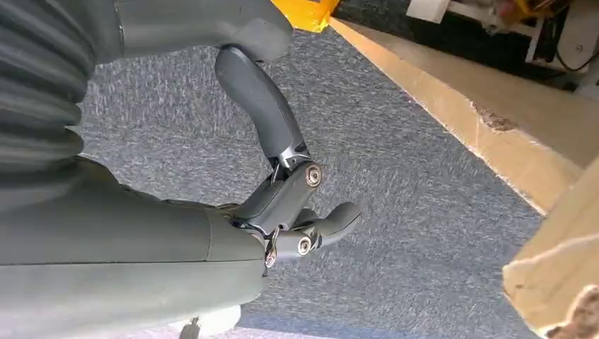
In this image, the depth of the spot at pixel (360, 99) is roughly 79.0 cm.
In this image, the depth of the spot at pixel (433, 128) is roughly 83.1 cm.
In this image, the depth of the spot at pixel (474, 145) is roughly 11.7 cm.
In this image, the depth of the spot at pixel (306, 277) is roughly 111.8 cm.
